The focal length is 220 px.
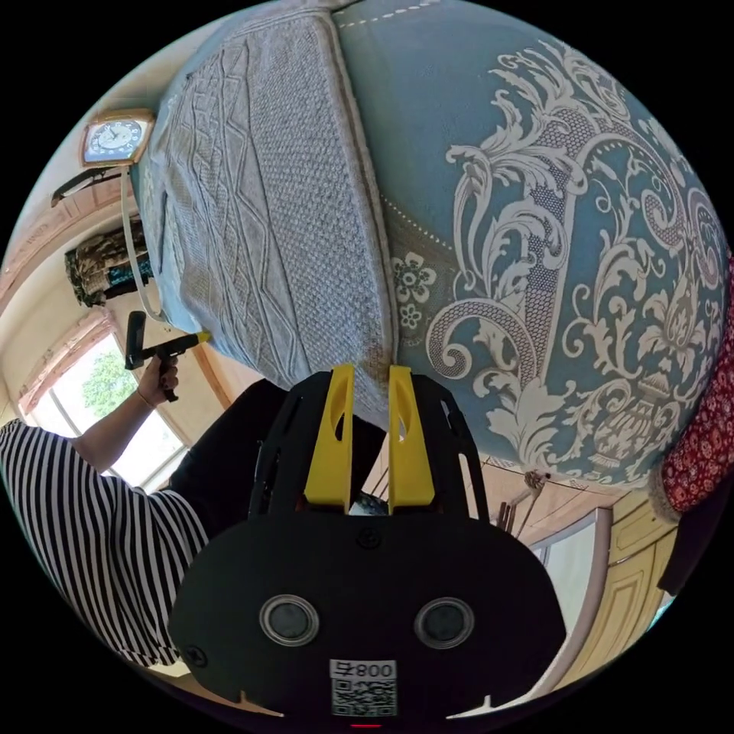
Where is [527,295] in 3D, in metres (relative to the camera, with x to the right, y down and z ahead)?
(0.090, -0.043, 0.094)

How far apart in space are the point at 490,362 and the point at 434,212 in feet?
0.319

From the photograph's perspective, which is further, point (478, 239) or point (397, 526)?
point (478, 239)

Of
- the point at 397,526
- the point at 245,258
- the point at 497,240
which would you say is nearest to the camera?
the point at 397,526

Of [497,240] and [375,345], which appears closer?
[497,240]

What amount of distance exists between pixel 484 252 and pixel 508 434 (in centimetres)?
13.1

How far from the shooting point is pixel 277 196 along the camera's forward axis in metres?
0.135

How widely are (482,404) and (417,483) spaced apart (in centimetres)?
10.6

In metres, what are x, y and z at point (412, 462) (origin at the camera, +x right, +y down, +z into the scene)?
(0.017, 0.031, 0.070)

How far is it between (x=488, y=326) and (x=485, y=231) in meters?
0.055

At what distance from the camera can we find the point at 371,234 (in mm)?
119

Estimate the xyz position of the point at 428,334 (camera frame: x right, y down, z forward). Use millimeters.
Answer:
(44, -26, 140)

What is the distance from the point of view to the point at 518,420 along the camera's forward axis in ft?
0.431

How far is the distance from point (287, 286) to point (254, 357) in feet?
0.446

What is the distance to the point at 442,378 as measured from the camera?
151 millimetres

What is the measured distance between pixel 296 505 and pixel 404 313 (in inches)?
4.98

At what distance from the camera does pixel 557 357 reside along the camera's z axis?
9.8 centimetres

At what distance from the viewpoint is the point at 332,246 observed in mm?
138

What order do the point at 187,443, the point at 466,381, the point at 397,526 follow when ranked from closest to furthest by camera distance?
the point at 397,526, the point at 466,381, the point at 187,443

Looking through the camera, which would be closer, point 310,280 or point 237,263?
point 310,280

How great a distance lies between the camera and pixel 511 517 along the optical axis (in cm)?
89.5

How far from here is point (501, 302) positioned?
10.4cm

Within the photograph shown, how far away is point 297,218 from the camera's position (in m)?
0.139
